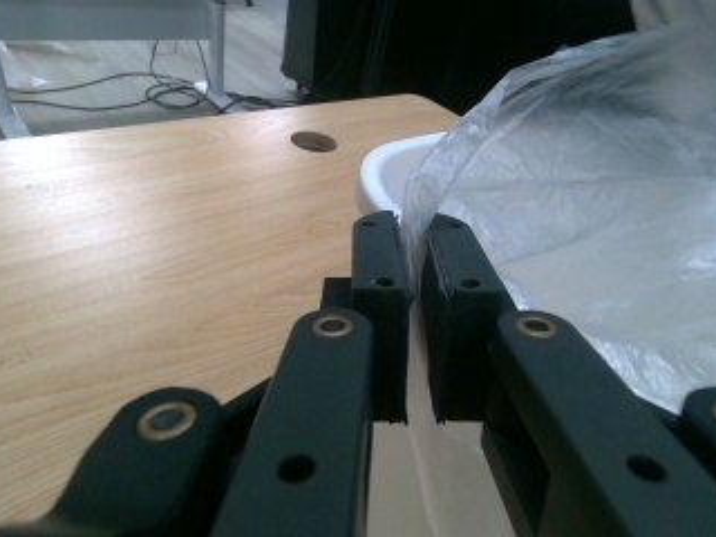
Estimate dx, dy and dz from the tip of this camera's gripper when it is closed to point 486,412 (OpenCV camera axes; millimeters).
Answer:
(13, 29, -26)

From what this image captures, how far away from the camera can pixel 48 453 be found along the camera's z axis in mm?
215

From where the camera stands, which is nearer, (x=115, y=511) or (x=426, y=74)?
(x=115, y=511)

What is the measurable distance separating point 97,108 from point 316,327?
6.623 feet

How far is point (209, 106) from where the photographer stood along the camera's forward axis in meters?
1.95

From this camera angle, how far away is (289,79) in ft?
7.68

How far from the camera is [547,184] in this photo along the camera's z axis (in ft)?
0.54

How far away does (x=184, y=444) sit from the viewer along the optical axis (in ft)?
0.18

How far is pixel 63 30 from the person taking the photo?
154.7cm

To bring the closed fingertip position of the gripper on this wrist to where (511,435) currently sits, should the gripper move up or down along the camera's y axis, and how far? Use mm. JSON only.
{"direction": "down", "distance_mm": 31}

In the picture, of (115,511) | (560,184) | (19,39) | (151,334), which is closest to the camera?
(115,511)

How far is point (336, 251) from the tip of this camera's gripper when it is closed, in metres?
0.26

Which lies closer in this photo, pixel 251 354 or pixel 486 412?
pixel 486 412

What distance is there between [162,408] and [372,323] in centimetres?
3.5

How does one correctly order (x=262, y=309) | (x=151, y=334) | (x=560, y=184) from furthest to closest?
(x=262, y=309) > (x=151, y=334) > (x=560, y=184)

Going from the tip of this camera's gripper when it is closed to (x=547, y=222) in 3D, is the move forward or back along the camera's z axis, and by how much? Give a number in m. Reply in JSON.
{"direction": "forward", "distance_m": 0.056}

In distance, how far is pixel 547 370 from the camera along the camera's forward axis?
0.06m

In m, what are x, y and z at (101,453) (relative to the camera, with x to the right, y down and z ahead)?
(-0.028, 0.020, 0.054)

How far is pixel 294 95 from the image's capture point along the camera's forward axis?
7.207 feet

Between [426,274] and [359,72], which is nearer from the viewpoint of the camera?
[426,274]

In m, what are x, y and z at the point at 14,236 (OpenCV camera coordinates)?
(-0.219, -0.021, 0.318)

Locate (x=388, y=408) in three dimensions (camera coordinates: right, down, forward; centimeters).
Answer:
(0.5, 2.4, 8.5)

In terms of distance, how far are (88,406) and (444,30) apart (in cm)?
155.7

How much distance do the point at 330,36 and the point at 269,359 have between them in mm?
1681

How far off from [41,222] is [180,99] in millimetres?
1810

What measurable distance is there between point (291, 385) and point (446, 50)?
65.92 inches

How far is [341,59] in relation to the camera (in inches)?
69.45
